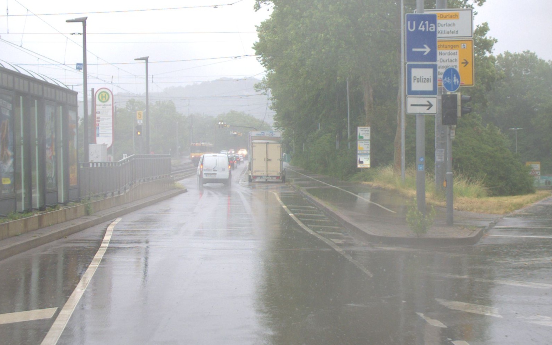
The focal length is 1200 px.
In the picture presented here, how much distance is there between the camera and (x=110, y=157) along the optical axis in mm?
32777

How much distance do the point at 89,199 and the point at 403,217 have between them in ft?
30.2

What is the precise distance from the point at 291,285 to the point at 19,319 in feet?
36.6

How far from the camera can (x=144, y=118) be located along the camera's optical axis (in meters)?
56.3

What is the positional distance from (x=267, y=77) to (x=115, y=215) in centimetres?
791

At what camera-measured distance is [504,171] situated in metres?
67.1

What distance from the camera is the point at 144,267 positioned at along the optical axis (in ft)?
185

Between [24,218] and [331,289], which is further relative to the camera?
[331,289]

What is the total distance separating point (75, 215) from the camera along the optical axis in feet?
83.8

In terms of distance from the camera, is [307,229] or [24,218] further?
[307,229]

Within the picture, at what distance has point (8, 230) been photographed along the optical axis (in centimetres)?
1927

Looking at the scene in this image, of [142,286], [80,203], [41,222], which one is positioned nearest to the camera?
[41,222]

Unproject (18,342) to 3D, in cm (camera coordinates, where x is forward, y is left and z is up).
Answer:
(1006, 216, -141)

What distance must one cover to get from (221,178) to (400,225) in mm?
42048

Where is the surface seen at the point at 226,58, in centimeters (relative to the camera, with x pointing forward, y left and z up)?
(2224, 91, 210)

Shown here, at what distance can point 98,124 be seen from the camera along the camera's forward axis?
30.8 meters

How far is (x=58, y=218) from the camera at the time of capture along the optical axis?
2352cm

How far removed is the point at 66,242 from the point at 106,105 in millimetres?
14123

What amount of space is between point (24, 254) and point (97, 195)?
10334 millimetres

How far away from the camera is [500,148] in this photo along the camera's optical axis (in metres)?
67.0

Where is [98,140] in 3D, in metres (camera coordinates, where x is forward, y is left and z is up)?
(30.94, 4.58, 0.82)

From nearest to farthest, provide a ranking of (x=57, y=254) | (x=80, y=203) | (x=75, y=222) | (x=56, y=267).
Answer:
(x=56, y=267), (x=57, y=254), (x=75, y=222), (x=80, y=203)
